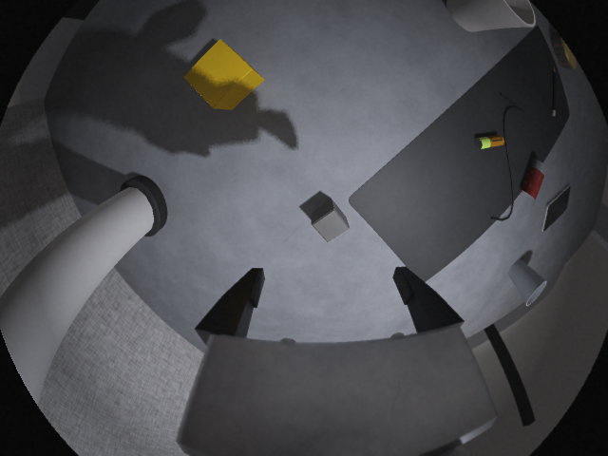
Q1. From this vantage point, how far off is the cube located at <222, 77>? Use millimeters. Roughly is fine.
A1. 119

Q2. Is the distance from the camera to point <148, 272> smaller than the distance from the camera to the battery located at <489, 142>? (yes/no)
A2. no

Q3. What distance separates point <127, 188> from the camera? Use millimeters. Roughly is fine.
A3. 187

Q4. Need depth of the cup located at <519, 280> from the camera. Use millimeters. Roughly is fine.
A4. 238

Q5. Which is the closer of the two, point <227, 31> or point <373, 321>?
A5. point <227, 31>

Q6. What's the length of the vector from the battery located at <489, 142> to the block located at <329, 220>? Use millimeters. Roughly is fine.
A6. 231

Q7. Need to know the nearer one: point <307, 301> or the block located at <329, 220>.
A7. block located at <329, 220>

Q8. Find the depth of point <160, 115>. Use millimeters. Roughly is fine.
A8. 168

